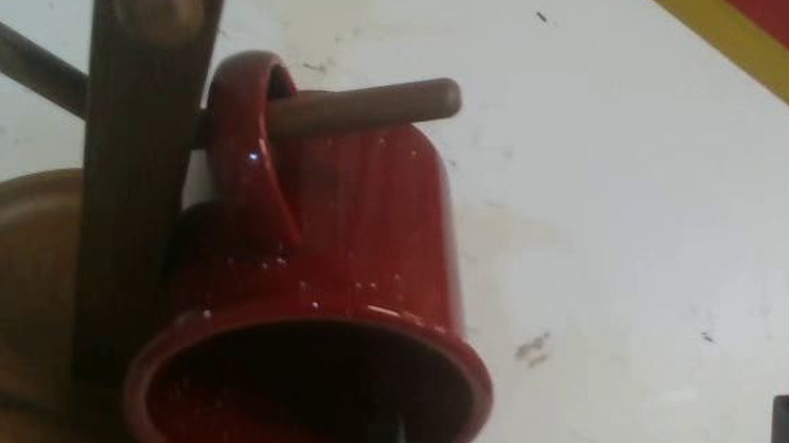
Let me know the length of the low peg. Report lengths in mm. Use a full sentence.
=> Based on the photo, the length of the low peg is estimated at 47 mm.
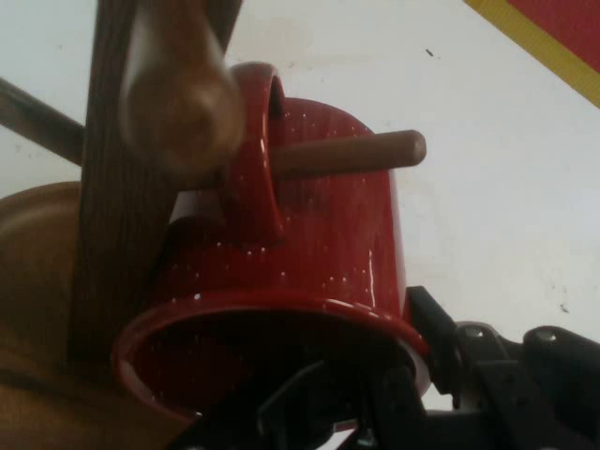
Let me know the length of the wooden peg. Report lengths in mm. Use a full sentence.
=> Based on the photo, the length of the wooden peg is estimated at 38 mm.
